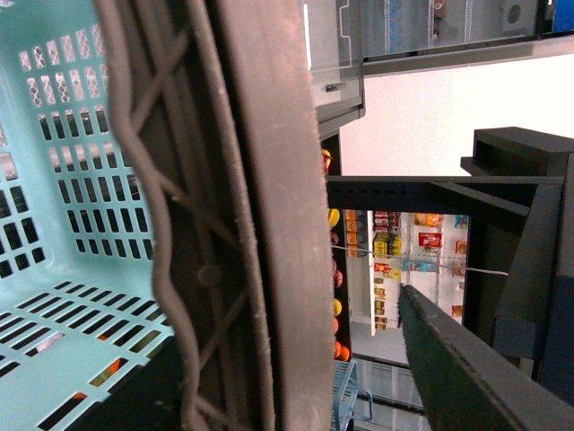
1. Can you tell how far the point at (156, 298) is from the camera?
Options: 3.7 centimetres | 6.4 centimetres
6.4 centimetres
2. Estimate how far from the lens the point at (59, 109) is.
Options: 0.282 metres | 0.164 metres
0.282 metres
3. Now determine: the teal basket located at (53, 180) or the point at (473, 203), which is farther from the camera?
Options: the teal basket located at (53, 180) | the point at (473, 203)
the point at (473, 203)
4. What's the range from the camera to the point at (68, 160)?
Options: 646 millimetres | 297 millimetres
297 millimetres
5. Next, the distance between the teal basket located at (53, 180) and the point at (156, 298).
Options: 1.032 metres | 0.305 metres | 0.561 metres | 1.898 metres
0.305 metres
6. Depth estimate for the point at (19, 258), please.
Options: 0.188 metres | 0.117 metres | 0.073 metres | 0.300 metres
0.300 metres
